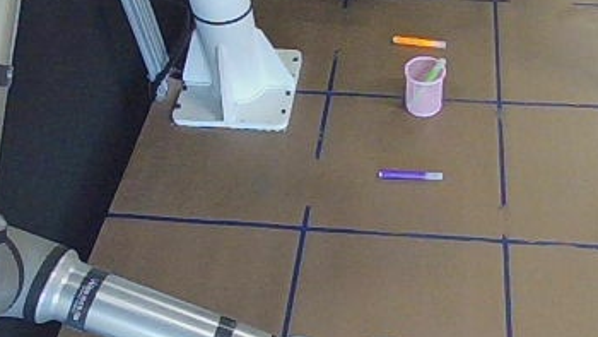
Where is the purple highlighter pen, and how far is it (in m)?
(416, 175), 1.329 m
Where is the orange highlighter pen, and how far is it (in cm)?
(405, 40), 158.4 cm
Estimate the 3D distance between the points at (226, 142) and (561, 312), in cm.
79.4
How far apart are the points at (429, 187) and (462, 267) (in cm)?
20.6
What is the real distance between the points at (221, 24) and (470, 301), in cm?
75.0
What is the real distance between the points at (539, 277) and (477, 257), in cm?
12.2
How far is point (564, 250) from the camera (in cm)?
122.7
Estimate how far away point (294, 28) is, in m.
1.625
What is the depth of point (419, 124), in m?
1.425
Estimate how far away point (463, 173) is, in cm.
134.1
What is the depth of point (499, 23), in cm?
163.5
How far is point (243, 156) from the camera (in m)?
1.365
